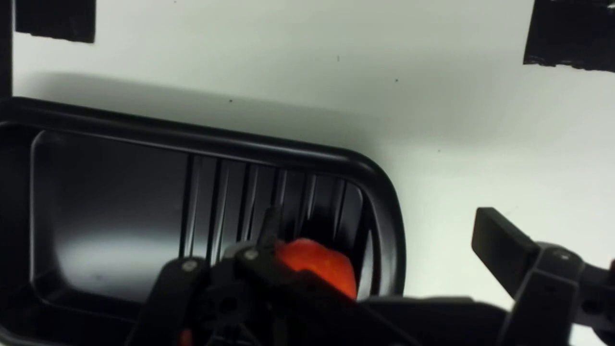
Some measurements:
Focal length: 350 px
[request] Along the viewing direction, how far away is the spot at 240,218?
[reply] About 21.5 centimetres from the camera.
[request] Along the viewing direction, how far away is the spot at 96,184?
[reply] About 22.0 centimetres from the camera.
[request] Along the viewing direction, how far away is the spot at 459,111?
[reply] About 19.4 centimetres from the camera.
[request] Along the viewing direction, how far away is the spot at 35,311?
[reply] About 22.8 centimetres from the camera.
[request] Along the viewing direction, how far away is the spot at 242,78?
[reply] About 20.2 centimetres from the camera.
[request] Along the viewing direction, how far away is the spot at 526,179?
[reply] About 19.7 centimetres from the camera.
